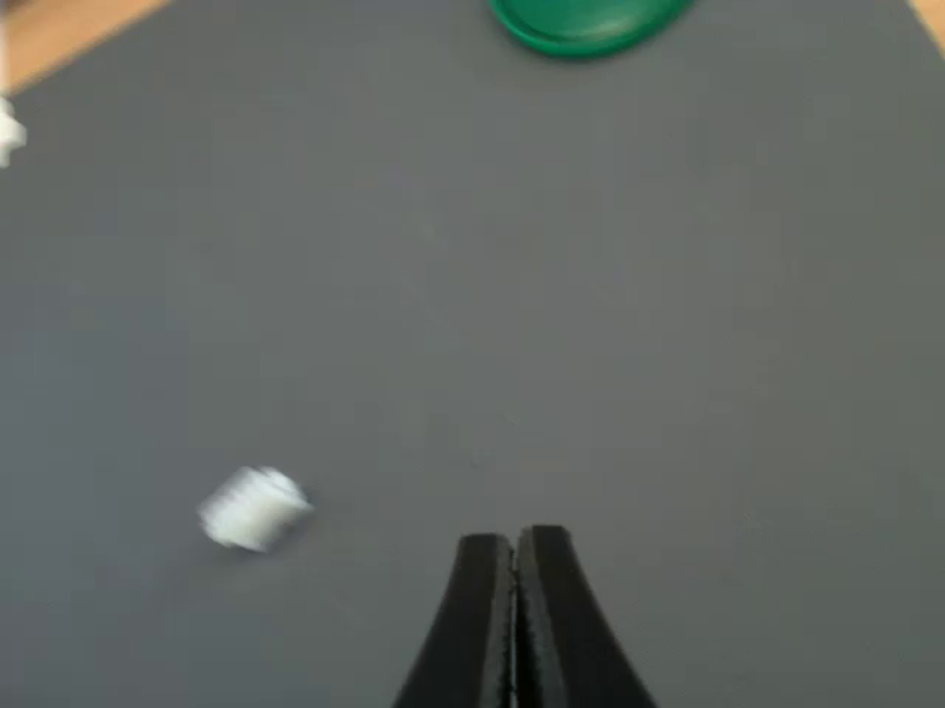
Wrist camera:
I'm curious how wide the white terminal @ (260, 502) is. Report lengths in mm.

31 millimeters

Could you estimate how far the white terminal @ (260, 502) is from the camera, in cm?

30.1 centimeters

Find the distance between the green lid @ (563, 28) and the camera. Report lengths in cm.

31.9 centimeters

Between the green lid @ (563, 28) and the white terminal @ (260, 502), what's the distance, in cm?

19.5 centimeters

